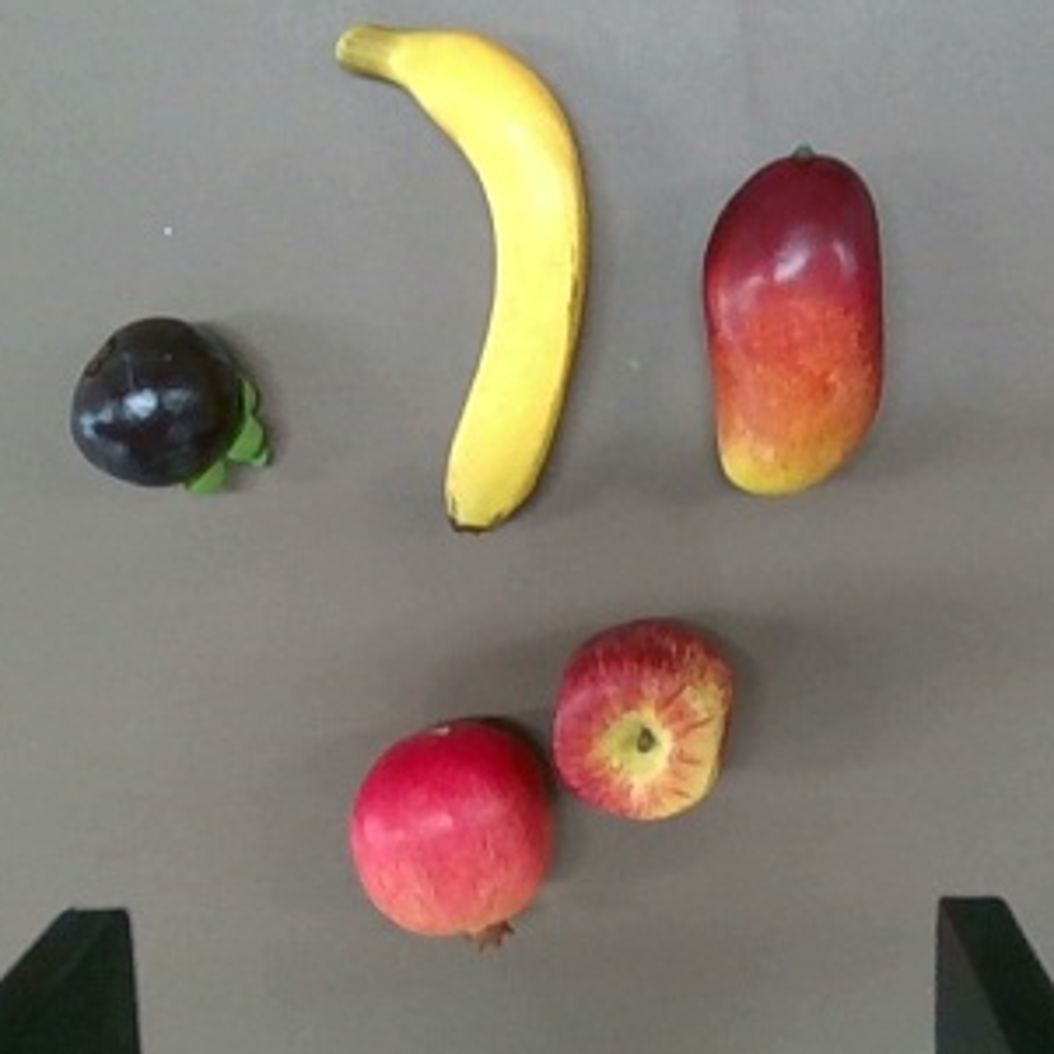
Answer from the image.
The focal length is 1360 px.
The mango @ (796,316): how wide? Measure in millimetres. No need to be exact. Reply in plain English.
The physical width of the mango @ (796,316) comes out to 61 mm.
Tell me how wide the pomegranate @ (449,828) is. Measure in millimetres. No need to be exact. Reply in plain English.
A grasp on the pomegranate @ (449,828) requires a jaw opening of about 77 mm.
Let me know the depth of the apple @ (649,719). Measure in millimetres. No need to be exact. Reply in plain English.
Seen from the camera, the apple @ (649,719) lies at a depth of 484 mm.
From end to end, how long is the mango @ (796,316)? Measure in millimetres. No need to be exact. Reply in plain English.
The object referred to as the mango @ (796,316) is roughly 117 mm long.
